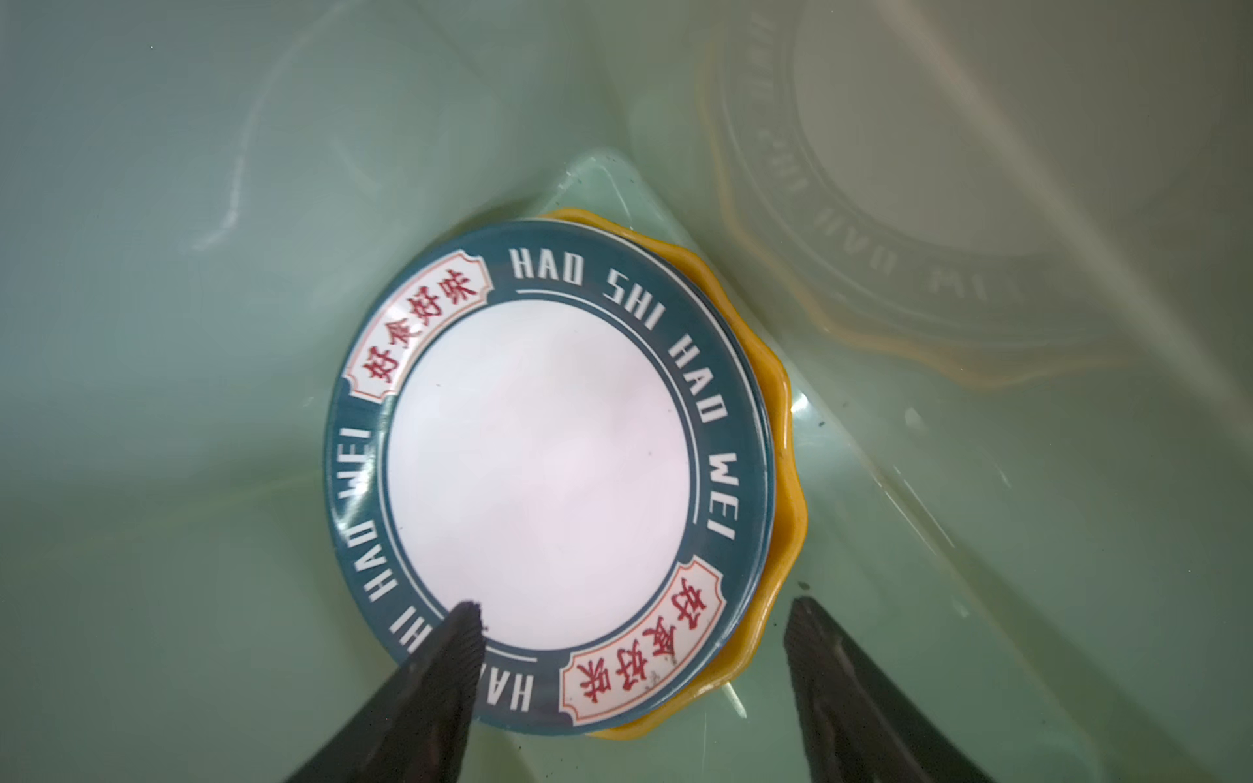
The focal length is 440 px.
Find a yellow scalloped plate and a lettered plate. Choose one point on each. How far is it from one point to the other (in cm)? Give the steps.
Yellow scalloped plate: pixel (728, 664), depth ≈ 15.9 cm
Lettered plate: pixel (550, 449), depth ≈ 18.1 cm
Offset across the image ≈ 9.8 cm
Depth offset = 18.1 − 15.9 = 2.2 cm
Distance = √(offset across the image² + depth offset²) = √(9.8² + 2.2²) = 10.0 cm
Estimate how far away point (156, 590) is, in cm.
15.0
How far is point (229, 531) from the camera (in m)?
0.175
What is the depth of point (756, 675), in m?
0.183
